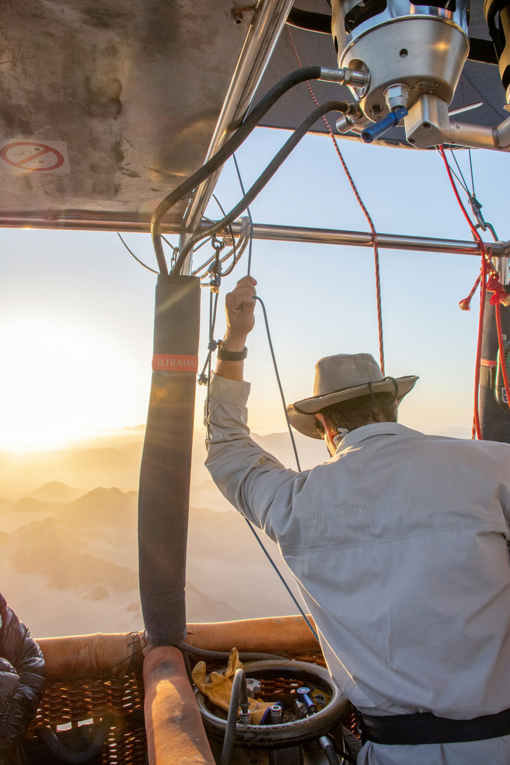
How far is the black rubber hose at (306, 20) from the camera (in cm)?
92.2
